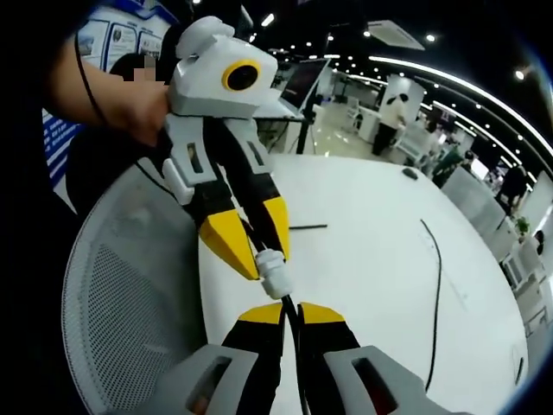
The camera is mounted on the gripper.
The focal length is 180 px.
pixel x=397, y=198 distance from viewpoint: 23 inches
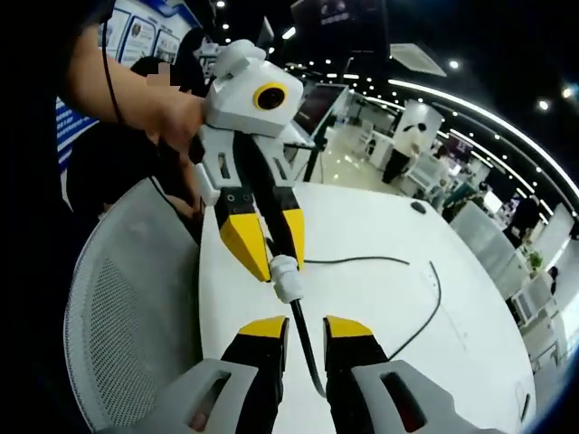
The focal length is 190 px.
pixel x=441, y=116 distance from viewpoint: 158 inches
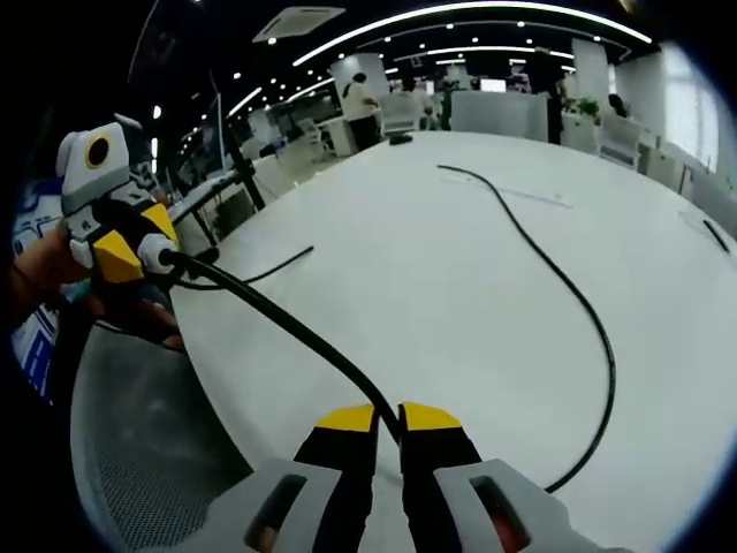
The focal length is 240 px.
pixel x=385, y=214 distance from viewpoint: 17 inches
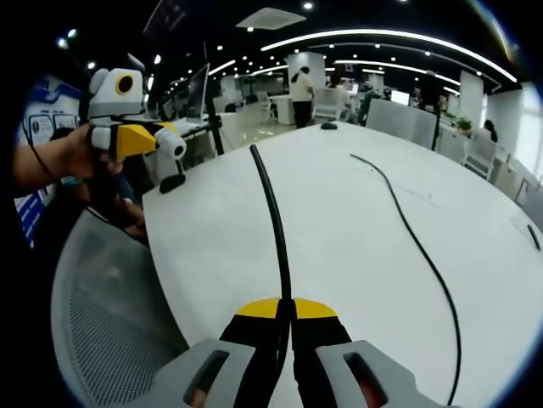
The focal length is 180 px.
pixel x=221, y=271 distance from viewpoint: 11 inches
